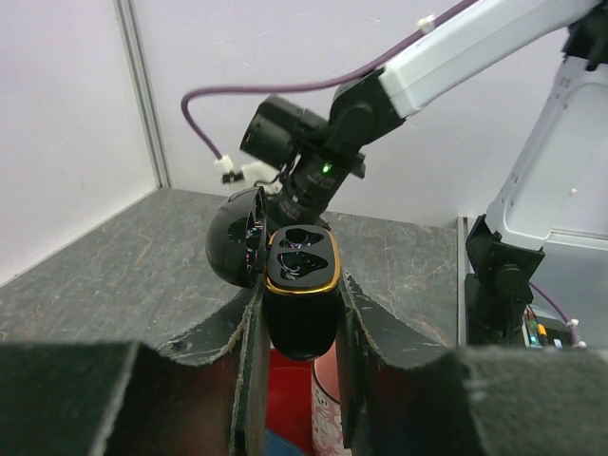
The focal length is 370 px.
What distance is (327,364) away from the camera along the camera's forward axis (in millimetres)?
318

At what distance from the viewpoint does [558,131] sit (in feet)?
1.164

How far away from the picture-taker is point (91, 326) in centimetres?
52.4

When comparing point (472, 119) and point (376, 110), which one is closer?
point (376, 110)

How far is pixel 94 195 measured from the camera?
78.8 centimetres

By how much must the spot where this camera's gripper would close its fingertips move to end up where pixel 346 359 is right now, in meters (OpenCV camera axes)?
(0.011, 0.015, -0.053)

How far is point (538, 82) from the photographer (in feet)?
2.044

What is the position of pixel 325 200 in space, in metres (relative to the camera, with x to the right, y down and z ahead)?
(0.018, -0.033, 0.430)

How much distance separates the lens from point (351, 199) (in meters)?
0.831

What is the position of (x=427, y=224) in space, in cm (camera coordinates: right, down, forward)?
(25.7, -1.0, 80.6)

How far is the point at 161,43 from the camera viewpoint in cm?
79.4

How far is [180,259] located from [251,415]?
619mm

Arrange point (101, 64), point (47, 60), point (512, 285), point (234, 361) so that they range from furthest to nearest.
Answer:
point (101, 64), point (47, 60), point (512, 285), point (234, 361)

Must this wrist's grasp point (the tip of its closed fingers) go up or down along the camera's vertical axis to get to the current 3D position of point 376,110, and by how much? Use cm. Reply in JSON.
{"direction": "up", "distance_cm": 13.2}

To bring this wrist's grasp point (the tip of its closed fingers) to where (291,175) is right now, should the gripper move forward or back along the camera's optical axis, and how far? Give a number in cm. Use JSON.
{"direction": "forward", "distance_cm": 27.9}

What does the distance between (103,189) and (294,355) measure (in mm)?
833

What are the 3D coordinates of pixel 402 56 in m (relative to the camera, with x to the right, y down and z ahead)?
(0.085, -0.159, 0.339)

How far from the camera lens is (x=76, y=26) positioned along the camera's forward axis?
690mm

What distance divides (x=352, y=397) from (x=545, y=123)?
38.6 cm

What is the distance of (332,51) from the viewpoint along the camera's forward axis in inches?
27.46

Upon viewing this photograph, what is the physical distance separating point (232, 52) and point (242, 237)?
762 mm

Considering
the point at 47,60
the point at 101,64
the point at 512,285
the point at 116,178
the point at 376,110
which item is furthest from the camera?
the point at 116,178

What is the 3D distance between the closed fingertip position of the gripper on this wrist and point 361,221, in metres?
0.631

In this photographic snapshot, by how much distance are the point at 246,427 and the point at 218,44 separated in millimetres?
819

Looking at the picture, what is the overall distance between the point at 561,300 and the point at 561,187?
10.43 inches

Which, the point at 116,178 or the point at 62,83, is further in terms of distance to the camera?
the point at 116,178

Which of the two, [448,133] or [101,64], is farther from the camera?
[101,64]
